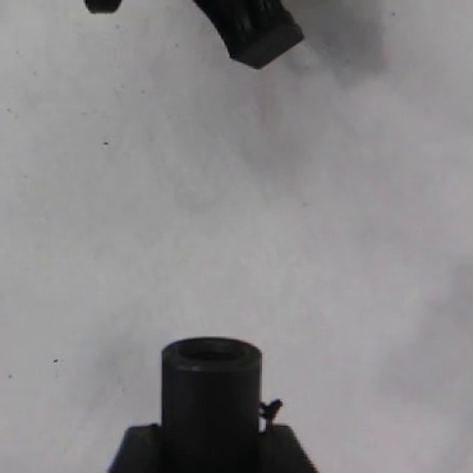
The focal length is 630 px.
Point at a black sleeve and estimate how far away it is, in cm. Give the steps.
Position in the image: (209, 384)
Edge pixels: (160, 444), (258, 444)
Apparent size = 258 - 160 = 98 px
Physical size ≈ 1.7 cm
Distance from the camera = focal length · physical size / apparent size = 630 · 1.7 / 98 = 10.9 cm
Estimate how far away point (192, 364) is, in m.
0.106
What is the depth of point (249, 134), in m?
0.299
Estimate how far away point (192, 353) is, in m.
0.116
